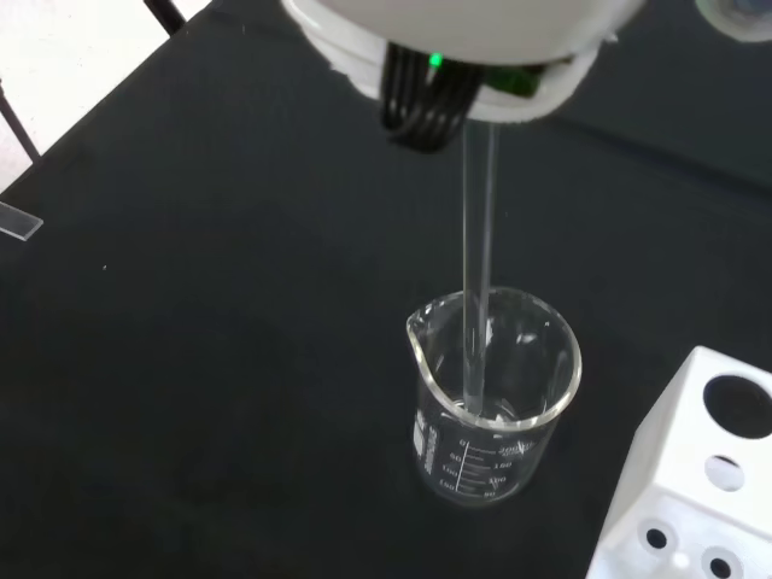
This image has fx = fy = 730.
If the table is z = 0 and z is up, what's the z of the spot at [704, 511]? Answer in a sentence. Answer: It's 8.5 centimeters up.
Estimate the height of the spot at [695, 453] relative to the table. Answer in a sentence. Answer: It's 8.8 centimeters up.
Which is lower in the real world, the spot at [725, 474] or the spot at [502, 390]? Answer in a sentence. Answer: It's the spot at [502, 390].
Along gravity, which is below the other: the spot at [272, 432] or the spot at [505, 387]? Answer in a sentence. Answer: It's the spot at [272, 432].
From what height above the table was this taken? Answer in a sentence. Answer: The camera is at 36.1 centimeters.
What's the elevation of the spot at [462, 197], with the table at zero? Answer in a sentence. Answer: It's 0.0 centimeters up.
